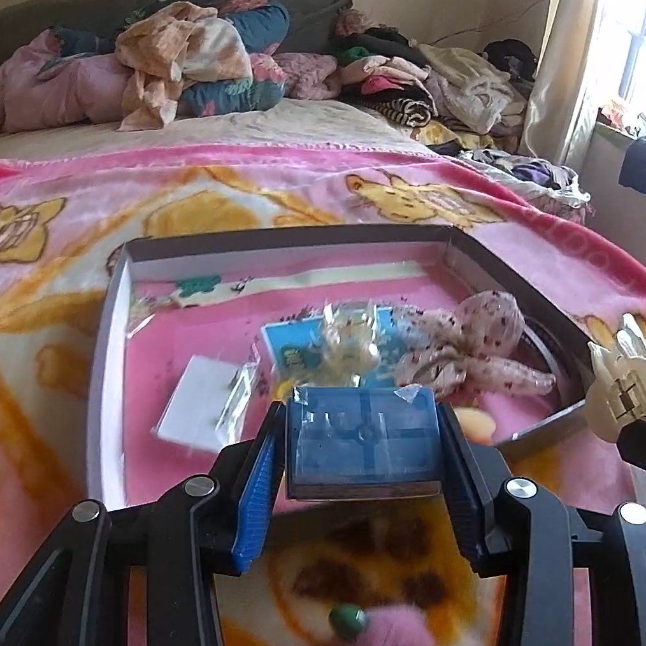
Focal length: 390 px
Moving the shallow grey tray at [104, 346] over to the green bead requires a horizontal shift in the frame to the right.
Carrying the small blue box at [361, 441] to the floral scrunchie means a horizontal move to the right in the frame.
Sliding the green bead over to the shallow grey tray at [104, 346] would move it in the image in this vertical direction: up.
